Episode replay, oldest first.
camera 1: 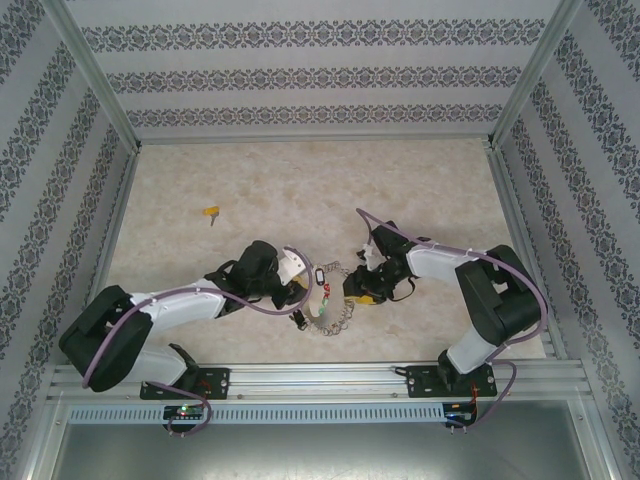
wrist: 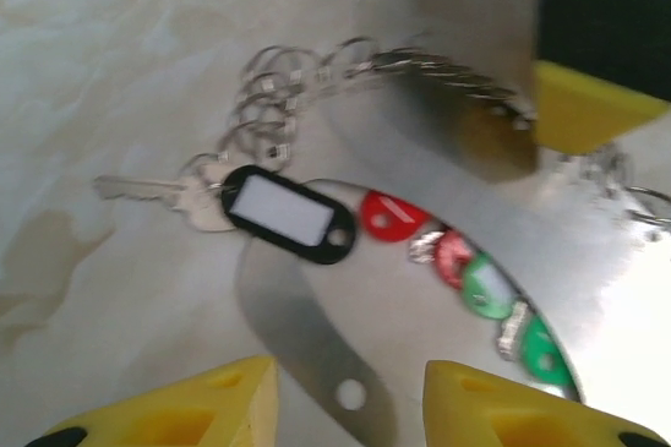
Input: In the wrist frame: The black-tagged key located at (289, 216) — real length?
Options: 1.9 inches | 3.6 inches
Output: 1.9 inches
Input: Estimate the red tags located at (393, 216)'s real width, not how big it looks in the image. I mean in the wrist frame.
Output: 0.8 inches.
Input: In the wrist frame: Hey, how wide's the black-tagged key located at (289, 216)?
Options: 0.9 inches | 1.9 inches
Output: 0.9 inches
